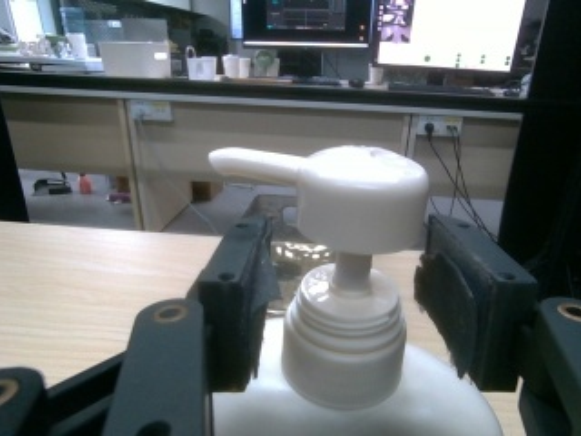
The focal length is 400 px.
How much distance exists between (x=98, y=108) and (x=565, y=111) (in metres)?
1.74

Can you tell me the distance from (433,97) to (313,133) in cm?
65.6

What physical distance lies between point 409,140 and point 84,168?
1471 mm

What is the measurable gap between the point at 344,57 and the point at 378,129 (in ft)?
1.95

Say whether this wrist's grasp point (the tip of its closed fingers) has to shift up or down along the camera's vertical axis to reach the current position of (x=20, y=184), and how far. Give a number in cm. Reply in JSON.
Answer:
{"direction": "up", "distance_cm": 12.0}

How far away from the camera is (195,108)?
1.69 m

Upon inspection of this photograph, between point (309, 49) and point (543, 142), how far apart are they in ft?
3.94

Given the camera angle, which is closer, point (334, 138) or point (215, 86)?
point (215, 86)

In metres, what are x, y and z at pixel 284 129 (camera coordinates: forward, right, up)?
(1.675, -0.024, 0.373)

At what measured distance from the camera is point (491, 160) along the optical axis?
1.60 meters

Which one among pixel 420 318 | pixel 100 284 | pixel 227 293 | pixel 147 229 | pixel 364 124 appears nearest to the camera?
pixel 227 293

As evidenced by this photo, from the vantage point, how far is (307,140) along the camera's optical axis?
168.2 centimetres

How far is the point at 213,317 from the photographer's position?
72 mm

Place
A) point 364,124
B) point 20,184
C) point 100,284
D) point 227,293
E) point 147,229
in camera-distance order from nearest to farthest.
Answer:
1. point 227,293
2. point 100,284
3. point 20,184
4. point 364,124
5. point 147,229

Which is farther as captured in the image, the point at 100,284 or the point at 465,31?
the point at 465,31

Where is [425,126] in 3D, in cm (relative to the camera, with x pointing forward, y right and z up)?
(156.7, 54.8, 37.1)

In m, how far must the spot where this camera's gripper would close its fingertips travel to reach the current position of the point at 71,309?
0.43

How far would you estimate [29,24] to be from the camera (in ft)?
16.19

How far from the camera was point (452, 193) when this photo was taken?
5.505 ft

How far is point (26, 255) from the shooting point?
0.55 meters

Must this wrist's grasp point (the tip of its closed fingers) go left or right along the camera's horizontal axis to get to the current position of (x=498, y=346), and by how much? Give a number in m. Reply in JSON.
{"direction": "right", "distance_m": 0.023}

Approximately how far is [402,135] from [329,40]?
61.9 cm

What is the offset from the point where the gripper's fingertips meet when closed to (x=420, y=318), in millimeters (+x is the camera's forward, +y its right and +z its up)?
(315, 128, -104)

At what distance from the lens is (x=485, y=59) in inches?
66.27

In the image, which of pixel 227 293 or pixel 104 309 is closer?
pixel 227 293

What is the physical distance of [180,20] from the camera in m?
4.97

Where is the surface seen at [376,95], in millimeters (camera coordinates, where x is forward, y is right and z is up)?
(1110, 247, 349)
